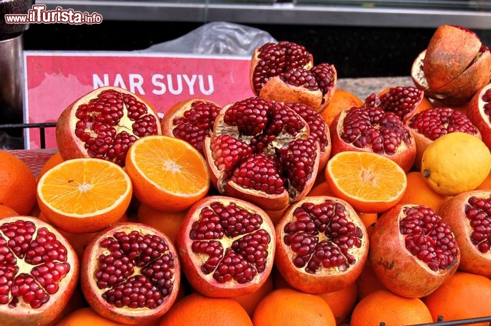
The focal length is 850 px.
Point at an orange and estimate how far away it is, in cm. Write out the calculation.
Position in the image: (84, 194)
Edge pixels: (37, 200), (131, 189)
Size in pixels = √((131 − 37)² + (200 − 189)²) = 95 px
Physical size ≈ 7.7 cm
Distance = focal length × physical size ÷ size in pixels = 850 × 7.7 ÷ 95 = 68.9 cm
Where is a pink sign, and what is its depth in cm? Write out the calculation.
Position in the image: (130, 76)
Edge pixels: (26, 88), (247, 71)
Size in pixels = √((247 − 26)² + (88 − 71)²) = 222 px
Physical size ≈ 27.3 cm
Distance = focal length × physical size ÷ size in pixels = 850 × 27.3 ÷ 222 = 104.5 cm
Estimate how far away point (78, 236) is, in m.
0.699
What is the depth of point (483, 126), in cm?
82.1
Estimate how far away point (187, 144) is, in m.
0.736
